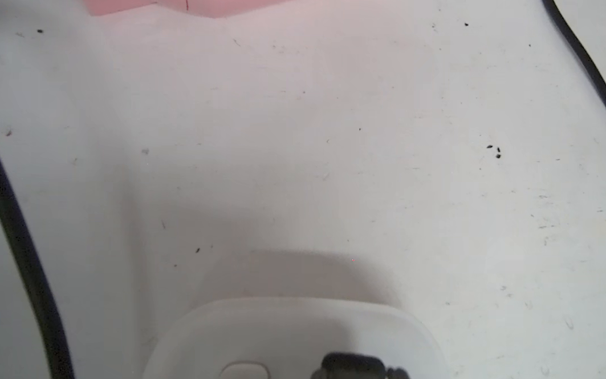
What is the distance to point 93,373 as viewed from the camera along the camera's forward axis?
5.75 inches

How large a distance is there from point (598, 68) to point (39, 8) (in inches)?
11.85

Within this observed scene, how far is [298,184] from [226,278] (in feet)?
0.153

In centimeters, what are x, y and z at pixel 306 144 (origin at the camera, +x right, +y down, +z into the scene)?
(0.3, -2.0, 17.8)

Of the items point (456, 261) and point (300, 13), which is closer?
point (456, 261)

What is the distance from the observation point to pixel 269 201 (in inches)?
6.65

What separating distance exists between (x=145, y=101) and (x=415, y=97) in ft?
0.418

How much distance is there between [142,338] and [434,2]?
0.213 m

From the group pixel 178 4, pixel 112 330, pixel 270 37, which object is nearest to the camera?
pixel 112 330

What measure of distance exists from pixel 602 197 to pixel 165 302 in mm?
214

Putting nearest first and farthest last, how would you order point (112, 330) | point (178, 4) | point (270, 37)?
1. point (112, 330)
2. point (178, 4)
3. point (270, 37)

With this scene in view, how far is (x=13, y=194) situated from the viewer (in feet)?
0.530

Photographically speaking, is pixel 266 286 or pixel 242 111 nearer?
pixel 266 286

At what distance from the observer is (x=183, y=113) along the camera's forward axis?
0.177m

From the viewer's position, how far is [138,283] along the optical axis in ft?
0.510

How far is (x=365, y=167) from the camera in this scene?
177mm

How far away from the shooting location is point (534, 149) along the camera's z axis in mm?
189

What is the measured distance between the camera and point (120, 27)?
18.8 centimetres

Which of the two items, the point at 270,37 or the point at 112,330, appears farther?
the point at 270,37

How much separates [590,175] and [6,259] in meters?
0.263

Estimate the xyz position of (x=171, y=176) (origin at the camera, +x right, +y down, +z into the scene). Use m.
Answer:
(-0.053, -0.006, 0.169)

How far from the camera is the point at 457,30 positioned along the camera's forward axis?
0.209 m

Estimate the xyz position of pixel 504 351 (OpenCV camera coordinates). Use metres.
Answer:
(0.087, 0.065, 0.157)
